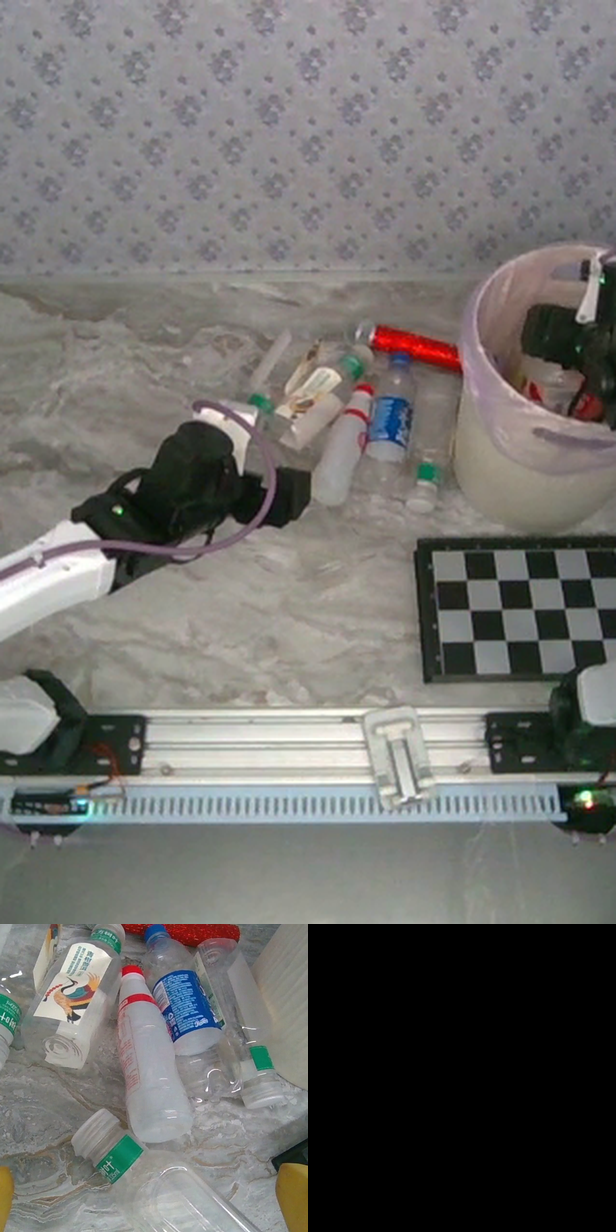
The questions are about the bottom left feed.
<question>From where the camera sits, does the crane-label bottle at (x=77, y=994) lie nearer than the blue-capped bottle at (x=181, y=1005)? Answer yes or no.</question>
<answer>yes</answer>
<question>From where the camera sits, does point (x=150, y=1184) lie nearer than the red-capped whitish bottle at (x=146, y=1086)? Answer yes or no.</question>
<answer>yes</answer>
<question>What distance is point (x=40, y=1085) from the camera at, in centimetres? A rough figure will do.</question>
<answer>25 centimetres, roughly.</answer>
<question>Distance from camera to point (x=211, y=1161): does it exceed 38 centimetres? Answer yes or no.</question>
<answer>no</answer>
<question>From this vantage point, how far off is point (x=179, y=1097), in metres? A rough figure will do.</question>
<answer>Around 0.23 metres.</answer>
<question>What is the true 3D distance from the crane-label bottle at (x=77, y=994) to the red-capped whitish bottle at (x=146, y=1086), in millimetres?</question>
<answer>About 99 millimetres apart.</answer>
